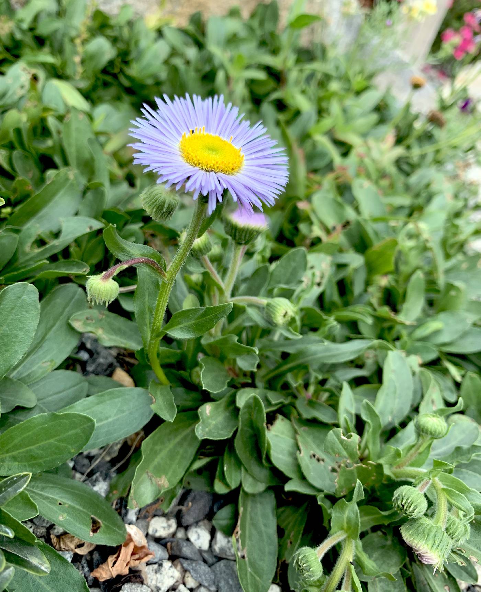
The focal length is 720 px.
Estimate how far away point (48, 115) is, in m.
0.318
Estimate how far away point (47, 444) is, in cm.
21.5
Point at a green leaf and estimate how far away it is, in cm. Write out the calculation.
Position in the image: (322, 355)
Opposite edges: (264, 377), (371, 342)
Size in pixels = √((371 - 264)² + (377 - 342)²) = 113 px
Physical size ≈ 4.2 cm
Distance from the camera = focal length × physical size / size in pixels = 720 × 4.2 / 113 = 26.8 cm
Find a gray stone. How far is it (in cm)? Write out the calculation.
Position in the image: (196, 507)
Opposite edges: (182, 525), (208, 491)
Size in pixels = √((208 - 182)² + (525 - 491)²) = 43 px
Physical size ≈ 1.5 cm
Distance from the camera = focal length × physical size / size in pixels = 720 × 1.5 / 43 = 25.1 cm
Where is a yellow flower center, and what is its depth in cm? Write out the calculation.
Position in the image: (210, 152)
Opposite edges: (180, 140), (241, 164)
Size in pixels = √((241 - 180)² + (164 - 140)²) = 66 px
Physical size ≈ 2.0 cm
Distance from the camera = focal length × physical size / size in pixels = 720 × 2.0 / 66 = 21.8 cm
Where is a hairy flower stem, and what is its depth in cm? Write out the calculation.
Position in the image: (168, 289)
Opposite edges: (155, 374), (198, 199)
Size in pixels = √((198 - 155)² + (374 - 199)²) = 180 px
Physical size ≈ 5.5 cm
Distance from the camera = focal length × physical size / size in pixels = 720 × 5.5 / 180 = 22.0 cm
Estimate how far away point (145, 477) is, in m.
0.235
